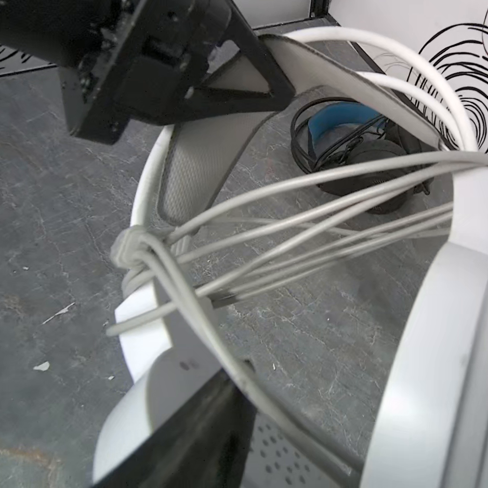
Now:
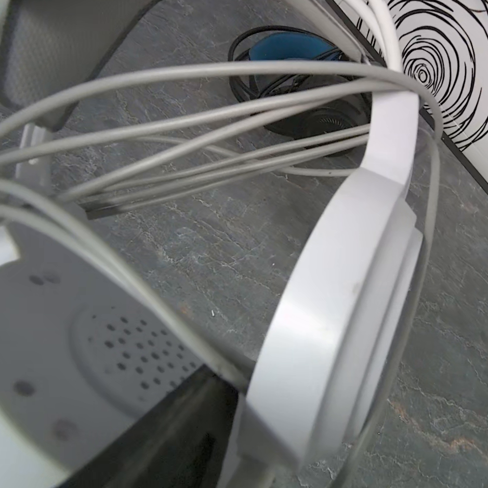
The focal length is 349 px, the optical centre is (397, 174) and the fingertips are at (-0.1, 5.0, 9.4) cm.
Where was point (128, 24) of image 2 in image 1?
[245, 142]
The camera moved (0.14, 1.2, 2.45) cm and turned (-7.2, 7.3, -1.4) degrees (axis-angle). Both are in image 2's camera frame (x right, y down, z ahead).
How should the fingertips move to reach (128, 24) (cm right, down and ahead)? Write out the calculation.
Same point in image 1: (245, 142)
Lens distortion: small, but non-square pixels can throw off triangulation
Depth by eye ≈ 16.9 cm
Right of the camera ≈ -13.1 cm
Down from the camera ≈ -6.8 cm
Offset = (right, down, depth) − fingertips = (-13.1, -6.8, 16.9) − (-0.1, 5.0, 9.4) = (-13.0, -11.8, 7.5) cm
If I closed now, would that point be between the fingertips? no
